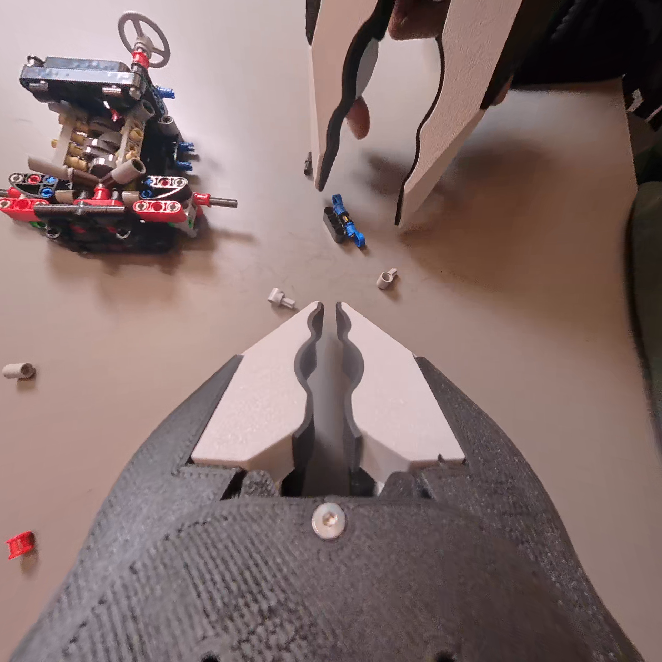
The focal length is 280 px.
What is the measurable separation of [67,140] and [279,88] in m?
0.144

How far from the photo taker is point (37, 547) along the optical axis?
0.126 meters

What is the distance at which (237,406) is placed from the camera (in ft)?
0.252

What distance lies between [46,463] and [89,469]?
2.0cm

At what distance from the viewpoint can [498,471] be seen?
0.203 feet

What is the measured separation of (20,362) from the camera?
0.145 m

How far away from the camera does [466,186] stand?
0.657 ft

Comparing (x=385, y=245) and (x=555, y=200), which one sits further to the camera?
(x=555, y=200)

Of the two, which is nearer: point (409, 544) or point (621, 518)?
point (409, 544)

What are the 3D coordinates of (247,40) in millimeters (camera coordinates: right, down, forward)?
(-66, -228, 218)

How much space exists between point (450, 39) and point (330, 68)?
5.3 centimetres

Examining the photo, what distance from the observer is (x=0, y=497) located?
0.425 ft

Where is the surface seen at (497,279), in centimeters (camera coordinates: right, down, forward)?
(11.0, -3.4, 18.3)

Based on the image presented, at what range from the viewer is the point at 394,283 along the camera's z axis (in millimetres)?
176

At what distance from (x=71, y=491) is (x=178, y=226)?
0.468 feet

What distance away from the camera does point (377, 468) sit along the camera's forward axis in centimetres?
7.0

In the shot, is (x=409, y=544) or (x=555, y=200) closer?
(x=409, y=544)
